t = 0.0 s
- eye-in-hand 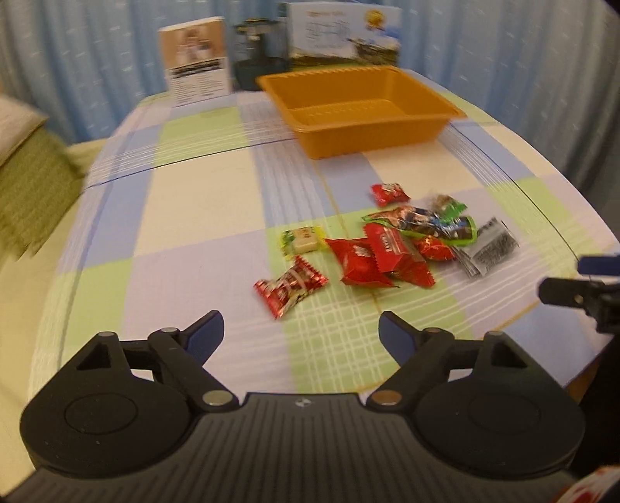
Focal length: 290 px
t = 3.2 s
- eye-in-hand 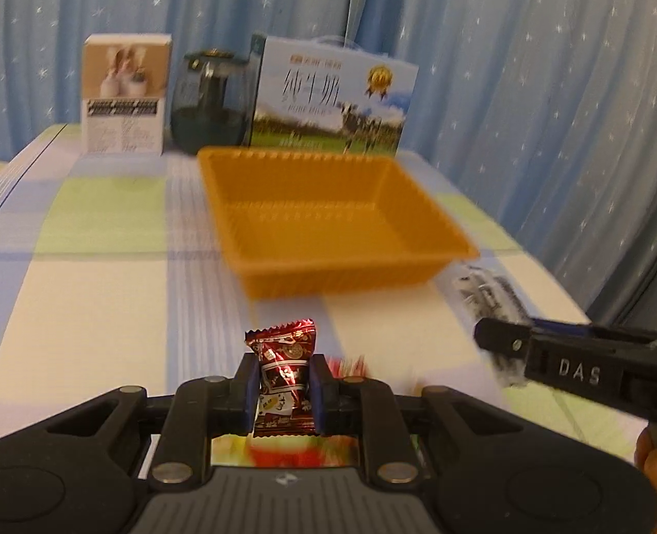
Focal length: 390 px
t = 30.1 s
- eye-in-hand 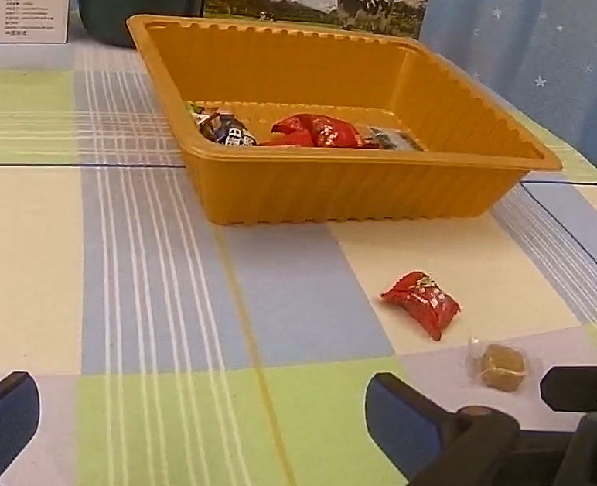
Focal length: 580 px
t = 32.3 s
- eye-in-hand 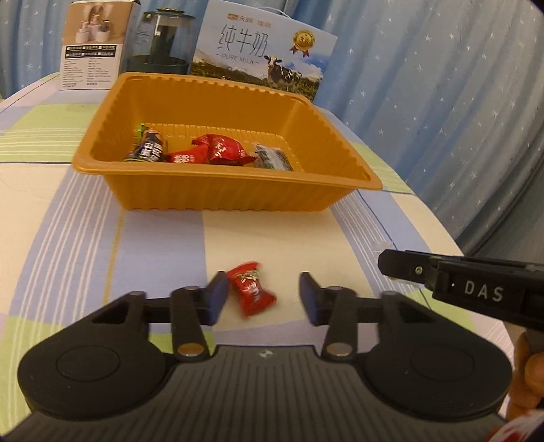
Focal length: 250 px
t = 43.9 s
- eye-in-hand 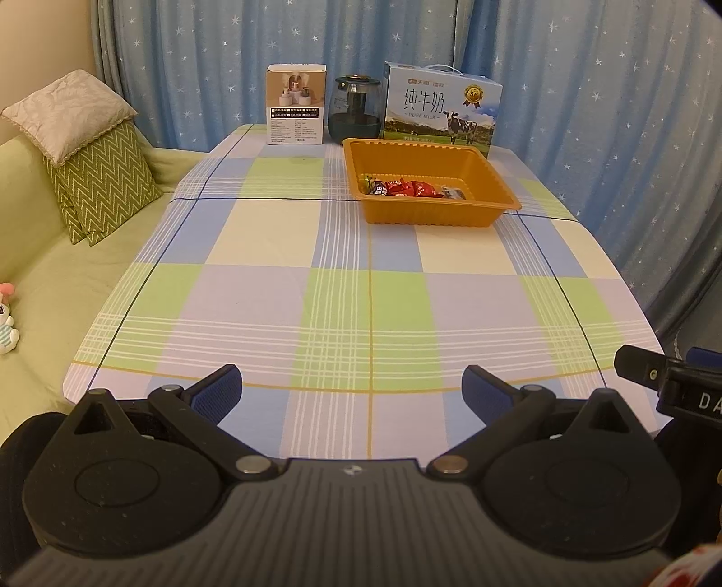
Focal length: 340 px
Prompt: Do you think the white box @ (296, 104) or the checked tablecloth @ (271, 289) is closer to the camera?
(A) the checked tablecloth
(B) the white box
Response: (A) the checked tablecloth

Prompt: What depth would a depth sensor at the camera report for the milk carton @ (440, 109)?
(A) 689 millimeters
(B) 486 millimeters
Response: (A) 689 millimeters

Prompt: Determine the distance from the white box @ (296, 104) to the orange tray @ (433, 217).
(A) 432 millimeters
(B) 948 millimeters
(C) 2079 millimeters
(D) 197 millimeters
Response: (A) 432 millimeters

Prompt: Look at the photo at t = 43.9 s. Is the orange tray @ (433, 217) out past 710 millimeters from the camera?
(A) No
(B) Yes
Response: (A) No

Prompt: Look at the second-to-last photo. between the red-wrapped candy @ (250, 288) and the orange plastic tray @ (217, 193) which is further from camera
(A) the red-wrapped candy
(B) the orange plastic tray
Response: (B) the orange plastic tray

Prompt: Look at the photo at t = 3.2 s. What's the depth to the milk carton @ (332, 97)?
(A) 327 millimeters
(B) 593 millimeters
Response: (B) 593 millimeters

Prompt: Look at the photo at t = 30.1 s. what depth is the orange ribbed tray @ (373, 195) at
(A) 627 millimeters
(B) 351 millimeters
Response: (B) 351 millimeters

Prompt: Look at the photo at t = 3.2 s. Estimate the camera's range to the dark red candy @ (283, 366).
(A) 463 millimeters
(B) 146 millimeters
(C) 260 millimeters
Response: (B) 146 millimeters

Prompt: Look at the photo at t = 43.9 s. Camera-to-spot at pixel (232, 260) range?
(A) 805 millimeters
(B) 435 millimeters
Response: (B) 435 millimeters

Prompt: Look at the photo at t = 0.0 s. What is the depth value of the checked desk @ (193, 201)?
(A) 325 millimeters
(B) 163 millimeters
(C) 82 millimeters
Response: (A) 325 millimeters

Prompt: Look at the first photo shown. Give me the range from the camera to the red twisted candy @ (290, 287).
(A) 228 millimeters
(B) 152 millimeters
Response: (A) 228 millimeters

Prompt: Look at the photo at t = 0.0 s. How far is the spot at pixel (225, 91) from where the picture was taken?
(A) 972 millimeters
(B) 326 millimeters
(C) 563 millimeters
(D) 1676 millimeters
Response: (C) 563 millimeters

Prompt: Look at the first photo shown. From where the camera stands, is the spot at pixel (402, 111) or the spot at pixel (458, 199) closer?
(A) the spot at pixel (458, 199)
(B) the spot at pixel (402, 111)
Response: (A) the spot at pixel (458, 199)

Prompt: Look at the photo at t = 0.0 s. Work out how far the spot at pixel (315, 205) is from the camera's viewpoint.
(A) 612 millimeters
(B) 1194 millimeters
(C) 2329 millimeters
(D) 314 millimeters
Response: (D) 314 millimeters

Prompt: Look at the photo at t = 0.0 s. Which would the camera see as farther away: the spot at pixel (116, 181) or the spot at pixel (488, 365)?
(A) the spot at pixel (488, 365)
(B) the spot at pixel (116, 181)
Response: (B) the spot at pixel (116, 181)

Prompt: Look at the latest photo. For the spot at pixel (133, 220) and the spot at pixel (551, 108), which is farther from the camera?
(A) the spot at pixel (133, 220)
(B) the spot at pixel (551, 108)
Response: (A) the spot at pixel (133, 220)

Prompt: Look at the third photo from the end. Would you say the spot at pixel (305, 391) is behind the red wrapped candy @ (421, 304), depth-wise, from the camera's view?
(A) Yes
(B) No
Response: (B) No

